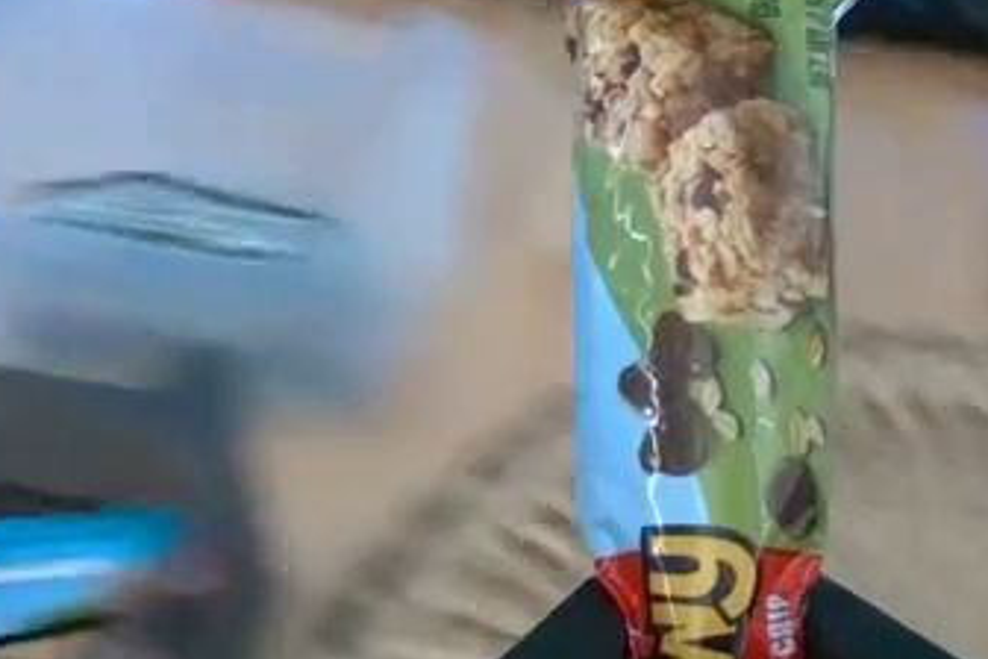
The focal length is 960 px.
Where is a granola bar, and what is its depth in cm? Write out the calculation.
Location: (701, 295)
Endpoints: (577, 472), (824, 472)
Apparent size = 824 − 577 = 247 px
True size ≈ 2.5 cm
Distance from the camera = focal length × true size ÷ apparent size = 960 × 2.5 ÷ 247 = 9.7 cm
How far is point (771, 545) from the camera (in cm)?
9.1
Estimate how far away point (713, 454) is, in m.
0.092
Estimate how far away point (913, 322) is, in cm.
35.2
